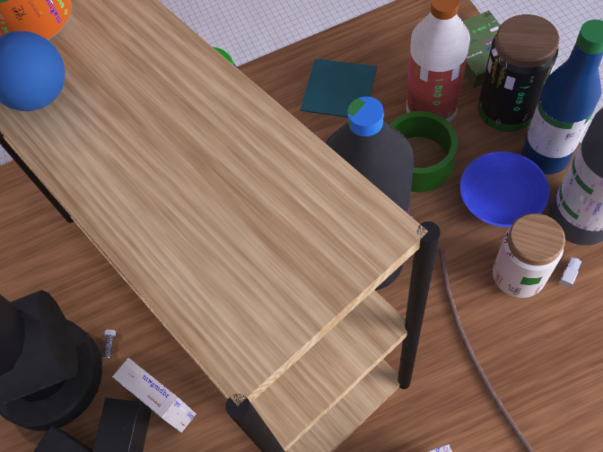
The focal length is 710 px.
Prompt: What's the depth of the box at (154,395) in this frame?
Response: 739 mm.

Prompt: Estimate how far the bowl at (503,187) lies from the box at (154,395) in the physical scene.
Response: 493 mm.

Prompt: Which object, the tile at (336,86) or the jar at (528,255), has more distance to the camera?
Response: The tile.

